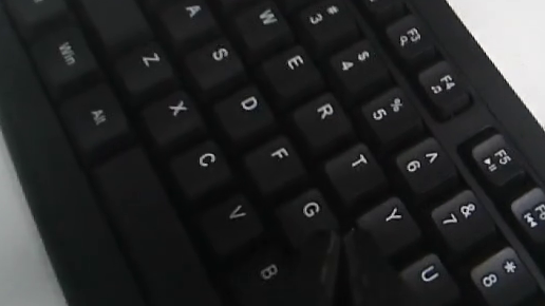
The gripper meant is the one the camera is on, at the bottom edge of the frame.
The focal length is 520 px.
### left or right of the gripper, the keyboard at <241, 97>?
Left.

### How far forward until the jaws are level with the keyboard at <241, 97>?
5.2 cm.

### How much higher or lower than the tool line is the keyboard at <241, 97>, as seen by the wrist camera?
3.4 cm up.

